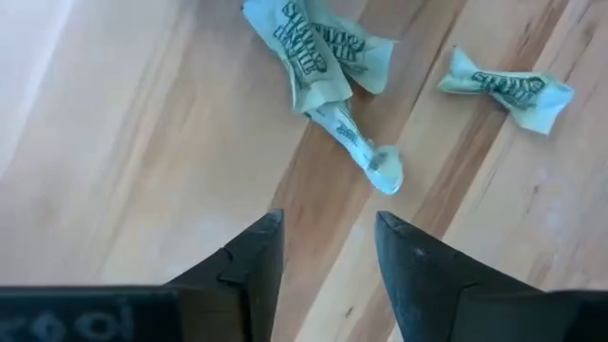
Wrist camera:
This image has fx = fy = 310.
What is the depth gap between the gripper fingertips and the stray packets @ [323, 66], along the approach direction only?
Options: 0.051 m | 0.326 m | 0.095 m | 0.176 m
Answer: 0.051 m
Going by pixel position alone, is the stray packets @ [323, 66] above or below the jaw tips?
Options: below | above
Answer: above
